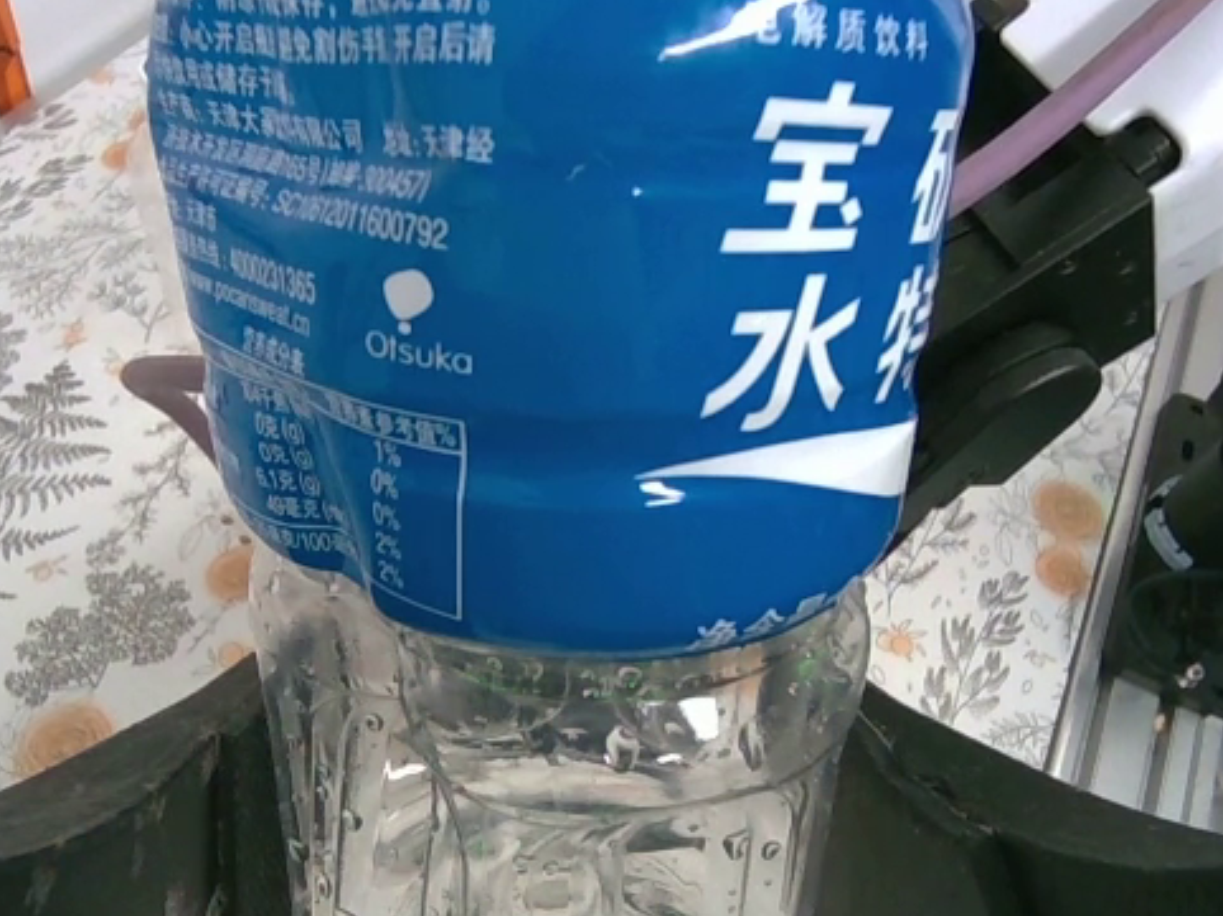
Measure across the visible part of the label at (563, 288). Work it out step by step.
Real size ≈ 5.6 cm
Edges: (180, 253), (928, 323)
Apparent size = √((928 − 180)² + (323 − 253)²) = 751 px
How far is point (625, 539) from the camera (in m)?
0.065
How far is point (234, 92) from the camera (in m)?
0.065
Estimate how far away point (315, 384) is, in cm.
6.9
